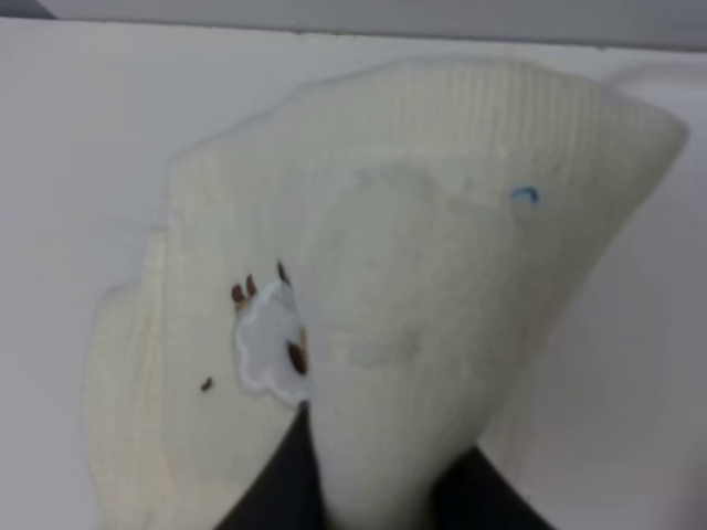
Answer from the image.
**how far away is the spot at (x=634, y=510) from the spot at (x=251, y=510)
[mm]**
Around 203 mm, point to point.

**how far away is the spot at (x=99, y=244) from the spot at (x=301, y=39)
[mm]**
Around 135 mm, point to point.

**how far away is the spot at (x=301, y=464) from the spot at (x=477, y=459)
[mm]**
Around 25 mm, point to point.

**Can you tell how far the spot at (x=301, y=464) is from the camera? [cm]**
The depth is 9.4 cm.

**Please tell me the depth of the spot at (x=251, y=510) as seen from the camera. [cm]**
8.4 cm, roughly.

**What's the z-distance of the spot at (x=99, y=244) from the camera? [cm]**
The depth is 31.4 cm.

